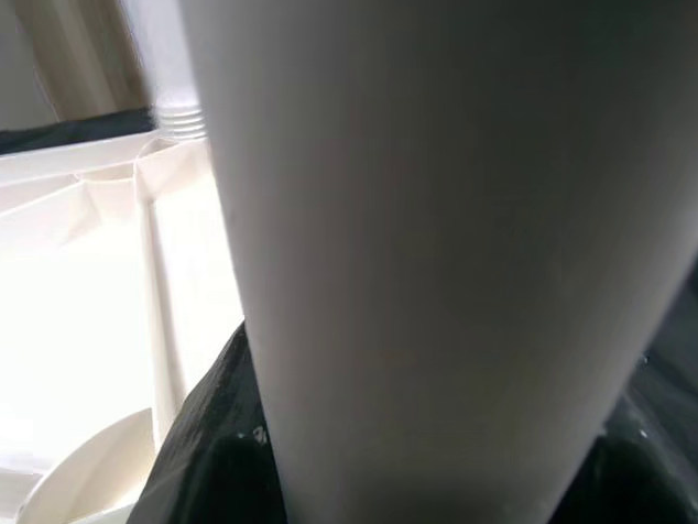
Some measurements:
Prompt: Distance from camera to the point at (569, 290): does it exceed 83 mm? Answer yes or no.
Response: no

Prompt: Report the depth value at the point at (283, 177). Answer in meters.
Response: 0.046

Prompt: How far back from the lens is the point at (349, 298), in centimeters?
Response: 4.9

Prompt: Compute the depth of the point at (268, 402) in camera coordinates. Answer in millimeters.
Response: 62

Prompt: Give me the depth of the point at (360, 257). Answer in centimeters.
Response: 4.6

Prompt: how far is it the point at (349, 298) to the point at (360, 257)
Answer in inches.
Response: 0.2

